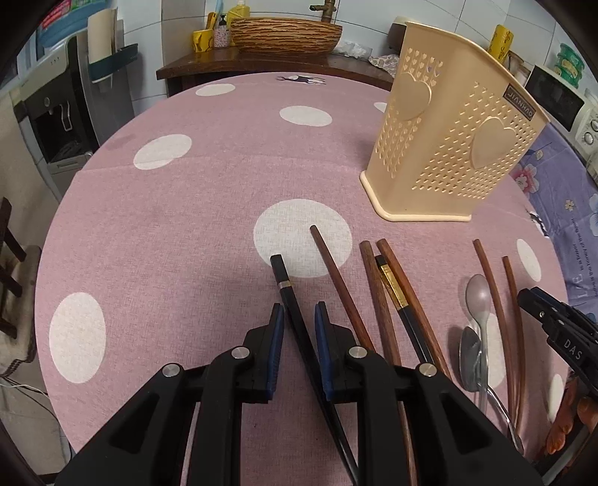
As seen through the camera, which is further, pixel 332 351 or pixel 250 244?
pixel 250 244

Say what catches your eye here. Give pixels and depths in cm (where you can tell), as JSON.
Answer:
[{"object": "translucent spoon", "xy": [478, 295], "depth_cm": 13.8}, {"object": "wicker basket", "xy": [285, 33]}, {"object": "black chopstick", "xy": [282, 274], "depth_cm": 14.3}, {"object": "metal spoon", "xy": [471, 351], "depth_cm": 11.6}, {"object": "gold band", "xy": [392, 288]}, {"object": "round table", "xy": [186, 224], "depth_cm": 15.6}]

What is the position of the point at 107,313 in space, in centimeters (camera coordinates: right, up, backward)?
(-13.0, -4.3, -11.0)

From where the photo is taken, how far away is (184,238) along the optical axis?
0.149m

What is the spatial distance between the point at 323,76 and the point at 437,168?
17.89 inches

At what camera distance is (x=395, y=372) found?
69mm

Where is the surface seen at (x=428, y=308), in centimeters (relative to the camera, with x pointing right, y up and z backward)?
(9.4, -4.2, -14.5)

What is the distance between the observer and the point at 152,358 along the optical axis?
0.103m

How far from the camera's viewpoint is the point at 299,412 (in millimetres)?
102

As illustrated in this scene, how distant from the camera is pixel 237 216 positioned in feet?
0.544

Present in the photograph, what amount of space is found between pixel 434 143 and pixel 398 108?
0.040 m

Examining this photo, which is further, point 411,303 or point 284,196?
point 284,196

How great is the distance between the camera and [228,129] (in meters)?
0.233

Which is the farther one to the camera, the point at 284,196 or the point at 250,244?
the point at 284,196

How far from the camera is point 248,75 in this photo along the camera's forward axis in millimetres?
372

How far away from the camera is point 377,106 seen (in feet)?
1.137

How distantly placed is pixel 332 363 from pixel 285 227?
4.35 inches

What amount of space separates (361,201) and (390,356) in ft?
0.420
